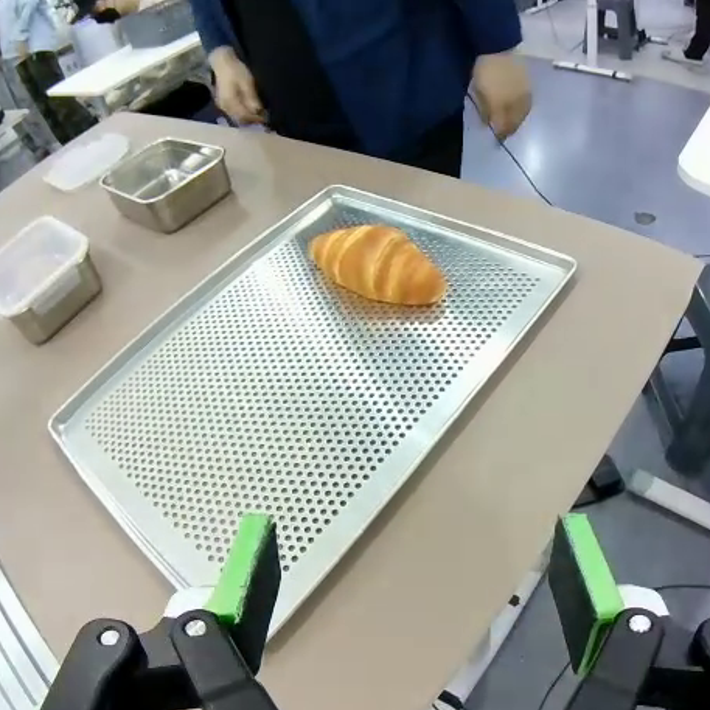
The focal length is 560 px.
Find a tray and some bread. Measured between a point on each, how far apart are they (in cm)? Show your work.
Tray: at (283, 395), depth: about 43.6 cm
Bread: at (373, 261), depth: about 46.7 cm
Gap across the image: about 13.1 cm
Depth gap = 46.7 - 43.6 = 3.1 cm
Straight-line distance = sqrt(gap across the image^2 + depth gap^2) = sqrt(13.1^2 + 3.1^2) = 13.5 cm
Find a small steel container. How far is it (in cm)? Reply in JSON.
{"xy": [153, 180], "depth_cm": 72.6}
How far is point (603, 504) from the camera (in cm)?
123.2
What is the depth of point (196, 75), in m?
1.61
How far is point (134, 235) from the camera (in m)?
0.64
